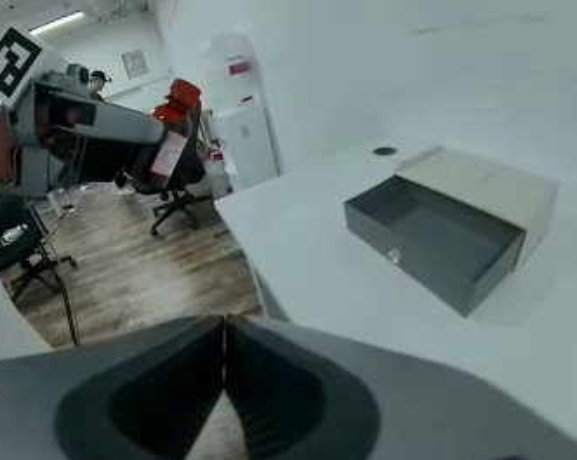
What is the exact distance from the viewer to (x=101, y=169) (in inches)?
8.49

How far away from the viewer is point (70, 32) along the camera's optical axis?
273.0cm

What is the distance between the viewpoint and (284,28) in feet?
3.055

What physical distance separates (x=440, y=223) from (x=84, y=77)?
1.644ft

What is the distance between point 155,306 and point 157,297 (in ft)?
0.216

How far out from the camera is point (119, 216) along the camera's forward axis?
2318mm

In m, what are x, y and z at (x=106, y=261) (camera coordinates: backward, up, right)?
(-1.695, -0.281, -1.346)

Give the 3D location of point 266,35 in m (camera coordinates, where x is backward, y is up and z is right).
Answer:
(-1.061, 0.927, -0.064)

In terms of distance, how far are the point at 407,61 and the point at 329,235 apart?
51.7 centimetres

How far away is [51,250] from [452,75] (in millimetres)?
3018

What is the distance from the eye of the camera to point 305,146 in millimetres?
1245

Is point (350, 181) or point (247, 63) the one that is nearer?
point (350, 181)

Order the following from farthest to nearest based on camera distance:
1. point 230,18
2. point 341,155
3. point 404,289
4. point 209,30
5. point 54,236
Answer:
point 54,236 → point 209,30 → point 230,18 → point 341,155 → point 404,289

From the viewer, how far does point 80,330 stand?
116.9 cm

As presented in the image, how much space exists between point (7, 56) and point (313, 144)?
1151mm

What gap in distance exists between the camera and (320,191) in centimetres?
58.3

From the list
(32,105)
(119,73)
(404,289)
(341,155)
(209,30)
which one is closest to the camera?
(32,105)

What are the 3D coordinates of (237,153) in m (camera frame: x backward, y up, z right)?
(-1.499, 0.454, -0.296)

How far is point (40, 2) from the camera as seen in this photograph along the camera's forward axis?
1.830m

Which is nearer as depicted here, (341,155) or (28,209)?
(341,155)

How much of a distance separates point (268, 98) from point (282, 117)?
0.515 ft

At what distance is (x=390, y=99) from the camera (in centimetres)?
70.9

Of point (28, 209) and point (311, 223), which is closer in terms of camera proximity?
point (311, 223)
